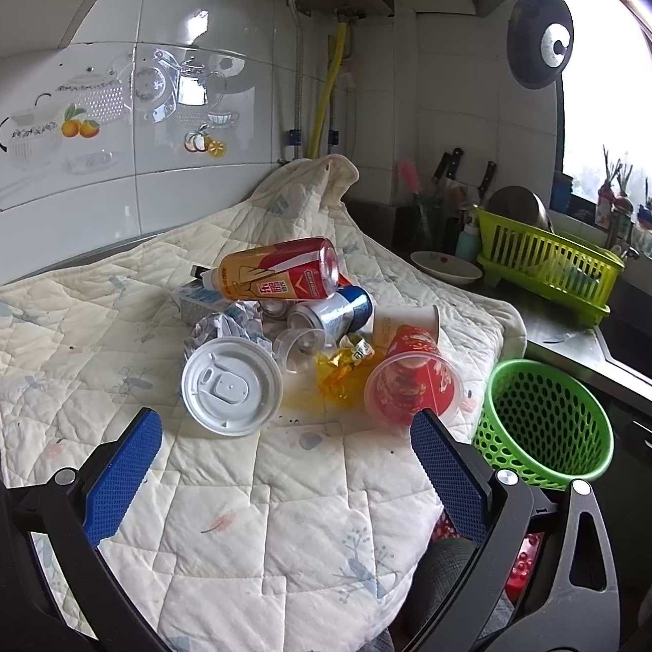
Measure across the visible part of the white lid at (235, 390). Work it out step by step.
True size ≈ 9.7 cm
Edge pixels: (197, 348), (265, 423)
Size in the image = √((265 - 197)² + (423 - 348)²) = 101 px
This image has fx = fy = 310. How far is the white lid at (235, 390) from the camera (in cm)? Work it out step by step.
Depth = focal length · true size / size in the image = 310 · 9.7 / 101 = 29.8 cm
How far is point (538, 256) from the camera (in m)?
0.523
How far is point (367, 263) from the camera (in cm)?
63.9
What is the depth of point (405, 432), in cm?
27.6
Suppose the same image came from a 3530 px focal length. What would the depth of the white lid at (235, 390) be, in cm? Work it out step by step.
Depth = focal length · true size / size in the image = 3530 · 9.7 / 101 = 339.0 cm
